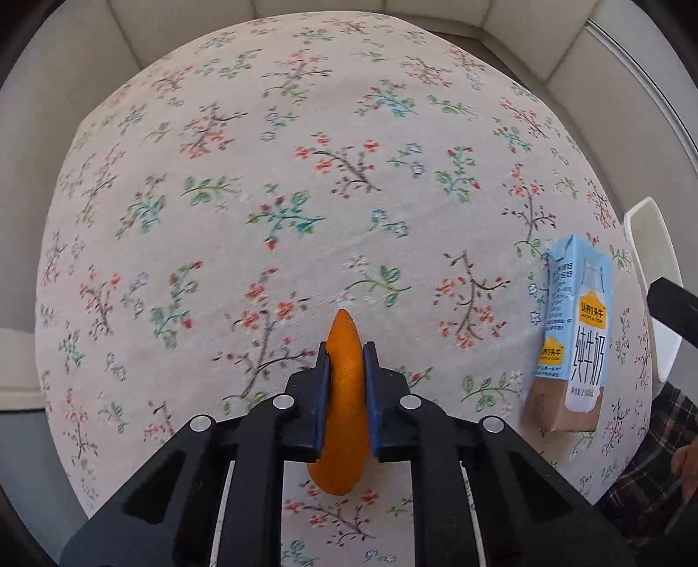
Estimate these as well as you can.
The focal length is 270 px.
1. Checking: how far is pixel (552, 162) from the orange peel seen at (344, 392)?
My estimate is 25.4 centimetres.
2. what is the distance from camera to pixel (145, 386) minus the distance to the orange peel seen at (344, 392)
2.2 centimetres farther.
3. Is it pixel (552, 162) or pixel (254, 217) that's farther from the camera?
The more distant is pixel (552, 162).
4. what is distance between pixel (333, 76) and pixel (419, 232)
Looks like 15.3 centimetres.
5. Kindly provide the distance between pixel (254, 217) and pixel (145, 386).
Roughly 12.6 centimetres in a straight line.
6. Pixel (139, 426) from pixel (144, 443), distance?
approx 1.2 centimetres
7. Depth estimate for pixel (419, 232), please.
15.1 centimetres from the camera.
8. What's the depth of pixel (333, 76) in this frame?
Roughly 17.3 centimetres.
